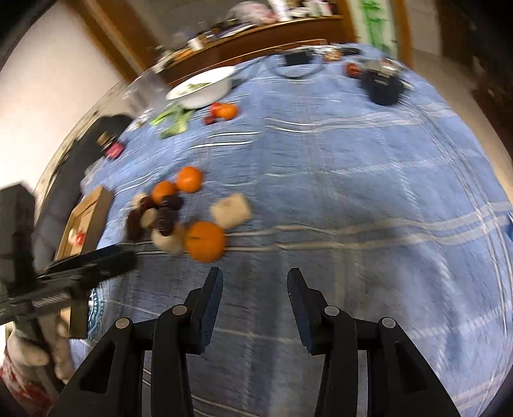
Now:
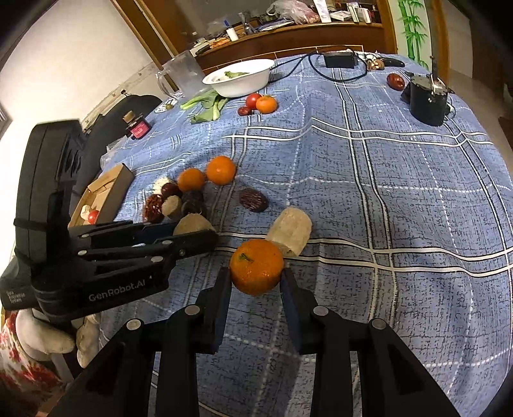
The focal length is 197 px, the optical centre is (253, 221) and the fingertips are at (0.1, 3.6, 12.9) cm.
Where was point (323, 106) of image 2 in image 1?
[278, 106]
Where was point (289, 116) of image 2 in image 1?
[248, 119]
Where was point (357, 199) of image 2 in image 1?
[314, 187]
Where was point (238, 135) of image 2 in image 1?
[203, 145]
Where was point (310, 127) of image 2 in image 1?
[265, 127]
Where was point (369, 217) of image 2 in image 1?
[327, 201]
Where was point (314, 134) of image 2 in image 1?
[270, 133]
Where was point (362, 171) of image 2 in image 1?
[318, 160]
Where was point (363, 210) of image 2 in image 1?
[321, 196]
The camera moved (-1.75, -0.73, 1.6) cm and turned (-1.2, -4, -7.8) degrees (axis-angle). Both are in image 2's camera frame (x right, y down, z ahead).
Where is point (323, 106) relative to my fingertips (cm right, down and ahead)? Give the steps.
Match in image 1: (278, 106)
Lens distortion: too large to triangulate
Estimated depth: about 20.9 cm
Right of the camera: about 8.9 cm
Down from the camera: about -14.5 cm
Offset = (right, down, depth) - fingertips = (8.9, -14.5, 20.9) - (0.1, 3.6, 12.9) = (8.8, -18.1, 8.0) cm
Between the fingers? no
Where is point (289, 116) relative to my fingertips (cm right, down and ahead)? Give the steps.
Match in image 1: (248, 119)
Lens distortion: too large to triangulate
Estimated depth: about 23.6 cm
Right of the camera: about 4.9 cm
Down from the camera: about -14.1 cm
Offset = (right, down, depth) - fingertips = (4.9, -14.1, 23.6) - (0.1, 3.6, 12.9) = (4.8, -17.7, 10.7) cm
Between the fingers? no
